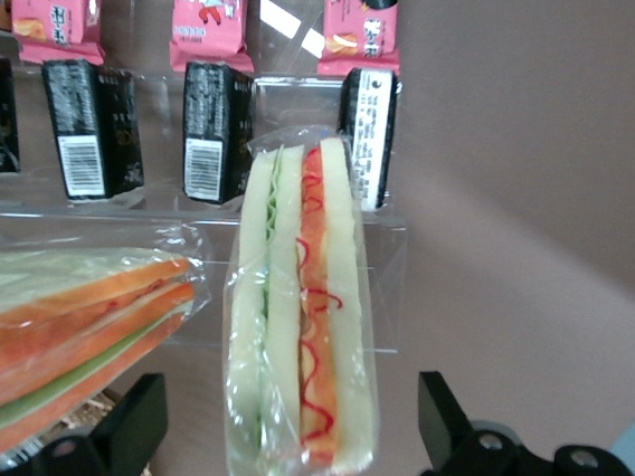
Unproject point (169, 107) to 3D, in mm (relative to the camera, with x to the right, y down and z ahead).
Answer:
(-123, -109, 357)

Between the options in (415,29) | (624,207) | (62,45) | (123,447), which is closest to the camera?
(123,447)

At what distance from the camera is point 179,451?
0.444m

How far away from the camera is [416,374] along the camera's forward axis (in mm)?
417

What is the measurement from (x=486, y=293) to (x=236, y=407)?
0.306 meters

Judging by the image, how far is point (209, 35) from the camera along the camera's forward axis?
0.288 m

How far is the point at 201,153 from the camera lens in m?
0.229

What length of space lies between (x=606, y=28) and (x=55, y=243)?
1.432 feet

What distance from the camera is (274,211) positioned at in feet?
0.641

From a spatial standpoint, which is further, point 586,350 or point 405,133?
point 586,350

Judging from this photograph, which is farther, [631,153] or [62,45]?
[631,153]

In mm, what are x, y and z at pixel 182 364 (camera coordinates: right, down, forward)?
(-131, 123, 422)

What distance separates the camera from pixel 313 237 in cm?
18.3

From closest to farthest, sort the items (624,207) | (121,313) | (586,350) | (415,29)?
1. (121,313)
2. (415,29)
3. (624,207)
4. (586,350)

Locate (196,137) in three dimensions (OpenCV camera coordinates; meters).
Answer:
(-0.064, -0.053, 0.228)

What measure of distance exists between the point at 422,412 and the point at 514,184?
11.58 inches

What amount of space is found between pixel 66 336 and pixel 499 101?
34.9 cm

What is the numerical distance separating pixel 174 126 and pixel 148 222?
0.394ft

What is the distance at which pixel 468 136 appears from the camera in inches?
14.34

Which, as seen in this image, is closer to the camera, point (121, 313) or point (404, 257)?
point (121, 313)

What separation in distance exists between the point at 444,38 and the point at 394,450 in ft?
1.284

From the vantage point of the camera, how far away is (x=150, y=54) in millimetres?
353

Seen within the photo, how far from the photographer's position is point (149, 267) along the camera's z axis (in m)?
0.214
